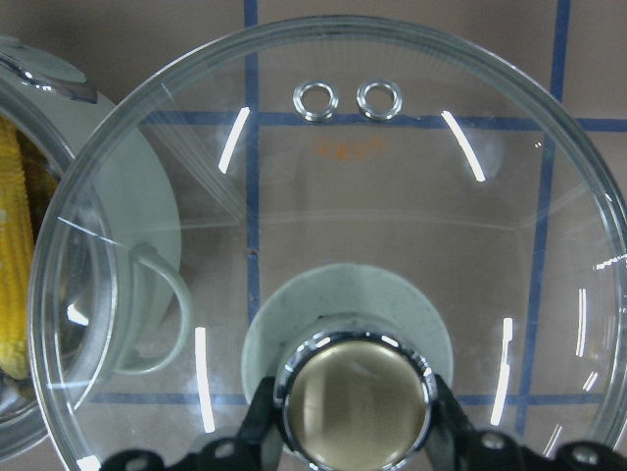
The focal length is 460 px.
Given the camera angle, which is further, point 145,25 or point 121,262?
point 145,25

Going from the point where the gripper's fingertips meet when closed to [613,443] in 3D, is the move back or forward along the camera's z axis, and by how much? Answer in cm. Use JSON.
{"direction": "forward", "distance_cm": 2.4}

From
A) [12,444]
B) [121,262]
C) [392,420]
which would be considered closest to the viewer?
[392,420]

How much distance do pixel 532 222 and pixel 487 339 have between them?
107 mm

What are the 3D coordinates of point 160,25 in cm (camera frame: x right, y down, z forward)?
(-11.6, -15.6, 33.8)

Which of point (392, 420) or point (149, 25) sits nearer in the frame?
point (392, 420)

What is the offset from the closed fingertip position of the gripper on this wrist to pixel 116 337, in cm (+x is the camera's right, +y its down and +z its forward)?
(-10.7, -0.9, 5.7)

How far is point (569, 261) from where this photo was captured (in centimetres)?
35.6

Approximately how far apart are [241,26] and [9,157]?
0.600ft

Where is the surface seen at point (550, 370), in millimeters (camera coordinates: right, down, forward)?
(207, 119, 400)

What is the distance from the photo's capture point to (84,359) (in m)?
0.199

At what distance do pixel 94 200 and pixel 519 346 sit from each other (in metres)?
0.358

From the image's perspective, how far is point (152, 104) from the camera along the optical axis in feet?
0.589

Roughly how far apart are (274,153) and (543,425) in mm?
340

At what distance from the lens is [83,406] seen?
189 millimetres

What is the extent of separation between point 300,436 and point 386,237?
263mm

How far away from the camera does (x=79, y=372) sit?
19.5 cm

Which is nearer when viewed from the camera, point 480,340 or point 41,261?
point 41,261

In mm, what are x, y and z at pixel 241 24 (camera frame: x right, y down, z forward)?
(-55, -158, 341)

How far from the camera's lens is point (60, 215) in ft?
0.588

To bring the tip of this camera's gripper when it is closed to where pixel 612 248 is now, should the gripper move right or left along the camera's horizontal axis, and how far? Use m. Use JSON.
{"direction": "right", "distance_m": 0.111}

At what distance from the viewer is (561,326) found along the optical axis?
0.388 m

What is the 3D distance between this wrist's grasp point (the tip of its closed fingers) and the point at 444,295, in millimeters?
246

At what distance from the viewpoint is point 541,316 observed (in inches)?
15.35

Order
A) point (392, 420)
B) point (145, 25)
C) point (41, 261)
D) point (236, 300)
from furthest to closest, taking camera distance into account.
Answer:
point (236, 300) > point (145, 25) > point (41, 261) > point (392, 420)

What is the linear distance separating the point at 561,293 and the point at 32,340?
373mm

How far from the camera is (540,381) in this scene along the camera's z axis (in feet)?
1.322
